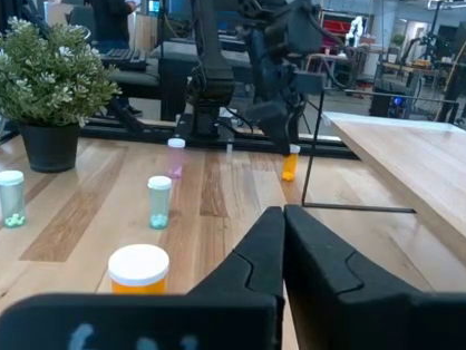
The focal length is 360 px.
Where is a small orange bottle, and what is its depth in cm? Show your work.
Pixel: (138, 263)
Edge pixels: (108, 269), (167, 269)
Apparent size = 167 - 108 = 59 px
Physical size ≈ 4.3 cm
Distance from the camera = focal length × physical size / apparent size = 360 × 4.3 / 59 = 26.2 cm
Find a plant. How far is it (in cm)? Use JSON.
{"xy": [41, 84], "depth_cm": 47.5}
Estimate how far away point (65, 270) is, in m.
0.355
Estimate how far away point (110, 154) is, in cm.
66.2
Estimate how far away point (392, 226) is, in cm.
52.3
